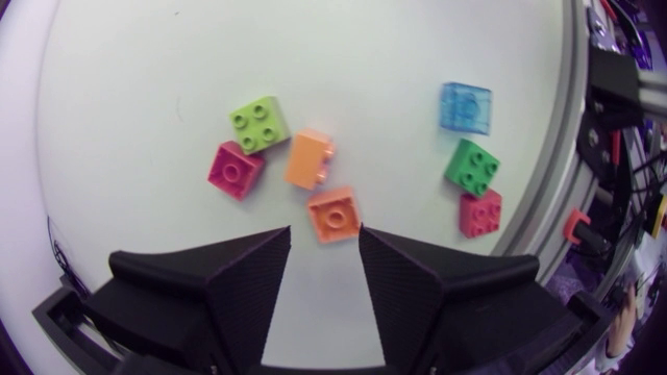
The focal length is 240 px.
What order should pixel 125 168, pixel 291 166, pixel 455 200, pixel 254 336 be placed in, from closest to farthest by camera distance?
1. pixel 254 336
2. pixel 291 166
3. pixel 455 200
4. pixel 125 168

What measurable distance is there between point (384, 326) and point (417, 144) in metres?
0.124

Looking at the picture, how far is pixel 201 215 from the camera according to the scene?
7.77 inches

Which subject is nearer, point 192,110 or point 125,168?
point 192,110

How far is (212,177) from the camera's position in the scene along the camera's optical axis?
0.160 metres

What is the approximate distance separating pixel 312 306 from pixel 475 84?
0.248 metres

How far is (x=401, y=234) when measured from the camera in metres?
0.179

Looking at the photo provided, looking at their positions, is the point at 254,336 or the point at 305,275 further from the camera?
the point at 305,275

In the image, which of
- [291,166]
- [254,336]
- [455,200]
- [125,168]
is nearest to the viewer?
[254,336]

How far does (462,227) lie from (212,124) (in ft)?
0.720

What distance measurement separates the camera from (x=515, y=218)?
159 millimetres

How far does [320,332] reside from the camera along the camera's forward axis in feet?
0.730

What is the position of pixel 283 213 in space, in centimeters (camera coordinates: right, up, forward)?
(-3.1, -3.5, 18.6)

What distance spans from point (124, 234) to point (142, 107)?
0.182 meters

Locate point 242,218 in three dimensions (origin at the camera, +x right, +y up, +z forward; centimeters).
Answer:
(-6.9, -4.2, 19.2)

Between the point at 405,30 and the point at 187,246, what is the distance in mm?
280

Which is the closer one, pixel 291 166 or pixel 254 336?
pixel 254 336

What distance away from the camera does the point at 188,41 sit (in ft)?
0.514

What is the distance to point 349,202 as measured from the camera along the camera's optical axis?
155 mm

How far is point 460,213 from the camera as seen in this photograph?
168mm

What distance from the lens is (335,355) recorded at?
235 millimetres

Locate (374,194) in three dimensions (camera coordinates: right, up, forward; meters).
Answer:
(0.039, -0.018, 0.173)

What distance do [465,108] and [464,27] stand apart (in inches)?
2.75
